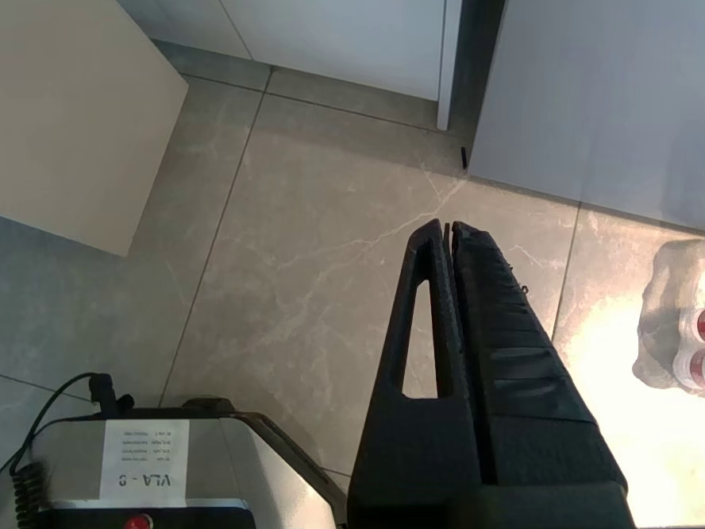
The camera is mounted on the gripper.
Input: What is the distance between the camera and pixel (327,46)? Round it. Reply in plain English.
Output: The camera sees pixel (327,46) at a depth of 75 cm.
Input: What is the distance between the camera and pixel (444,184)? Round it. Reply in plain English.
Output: The camera sees pixel (444,184) at a depth of 87 cm.
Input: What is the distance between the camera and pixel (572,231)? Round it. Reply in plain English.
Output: The camera sees pixel (572,231) at a depth of 82 cm.
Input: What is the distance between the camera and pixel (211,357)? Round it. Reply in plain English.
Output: The camera sees pixel (211,357) at a depth of 88 cm.
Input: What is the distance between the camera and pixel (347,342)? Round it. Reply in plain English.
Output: The camera sees pixel (347,342) at a depth of 85 cm.
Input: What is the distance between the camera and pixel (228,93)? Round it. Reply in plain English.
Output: The camera sees pixel (228,93) at a depth of 94 cm.
